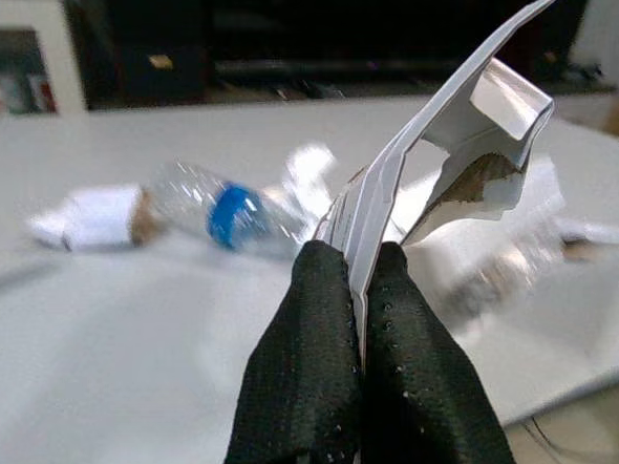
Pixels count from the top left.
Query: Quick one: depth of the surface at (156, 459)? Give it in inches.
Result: Roughly 7.7 inches.
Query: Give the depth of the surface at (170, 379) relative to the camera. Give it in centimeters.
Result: Roughly 23.4 centimeters.
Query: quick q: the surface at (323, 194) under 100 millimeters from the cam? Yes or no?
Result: No.
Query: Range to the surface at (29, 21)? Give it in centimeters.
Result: Roughly 93.6 centimeters.
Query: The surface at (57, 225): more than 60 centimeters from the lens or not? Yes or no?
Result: No.
